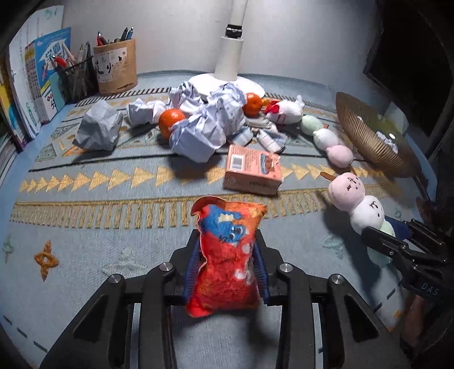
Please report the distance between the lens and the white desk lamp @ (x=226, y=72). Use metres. 0.307
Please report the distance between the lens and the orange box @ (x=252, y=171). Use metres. 0.166
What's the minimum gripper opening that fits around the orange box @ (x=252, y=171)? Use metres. 0.056
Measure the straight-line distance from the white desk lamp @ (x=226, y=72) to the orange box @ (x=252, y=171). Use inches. 10.6
